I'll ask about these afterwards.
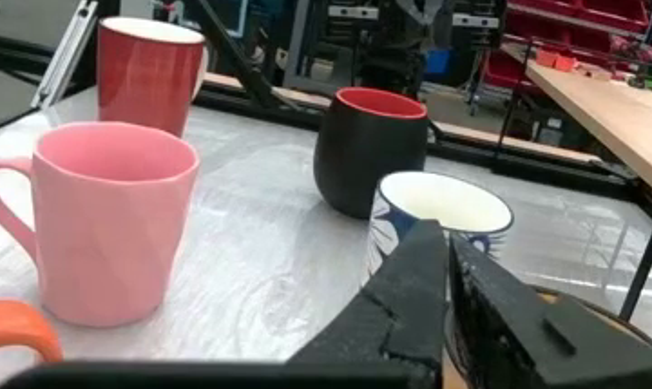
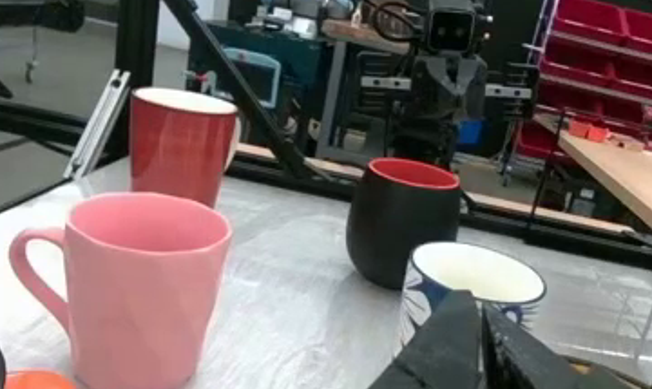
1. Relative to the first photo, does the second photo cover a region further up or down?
Up
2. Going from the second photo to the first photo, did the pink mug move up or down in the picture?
Up
